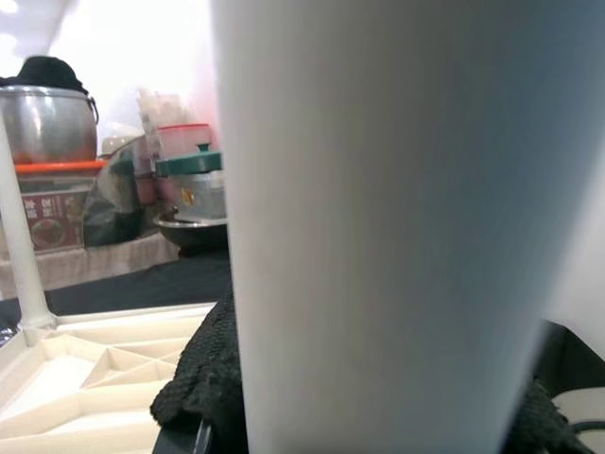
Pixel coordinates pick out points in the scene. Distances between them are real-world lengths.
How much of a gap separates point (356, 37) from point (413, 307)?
3.7 cm

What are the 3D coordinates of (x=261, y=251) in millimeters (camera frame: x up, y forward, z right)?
(-4, 63, -7)

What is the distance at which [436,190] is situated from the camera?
0.160ft

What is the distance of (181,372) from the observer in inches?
2.89

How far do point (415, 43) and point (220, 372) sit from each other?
63 mm

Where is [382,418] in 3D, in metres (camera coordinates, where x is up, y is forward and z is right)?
(-0.030, 0.058, 0.012)

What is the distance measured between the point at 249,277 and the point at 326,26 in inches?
1.51

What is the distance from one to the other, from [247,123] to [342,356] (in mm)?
38

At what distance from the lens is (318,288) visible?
0.057m

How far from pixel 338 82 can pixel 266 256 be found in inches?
1.13

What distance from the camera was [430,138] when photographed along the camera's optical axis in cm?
4.9

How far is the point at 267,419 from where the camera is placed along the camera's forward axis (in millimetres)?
64

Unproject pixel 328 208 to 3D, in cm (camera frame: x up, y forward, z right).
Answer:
(0.2, 5.7, 0.3)

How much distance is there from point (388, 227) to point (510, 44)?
1.02 inches

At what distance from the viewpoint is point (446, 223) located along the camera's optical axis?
0.050 meters

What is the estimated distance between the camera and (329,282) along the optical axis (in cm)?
5.6

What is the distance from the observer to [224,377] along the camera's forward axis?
0.071m

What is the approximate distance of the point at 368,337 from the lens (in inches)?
2.17
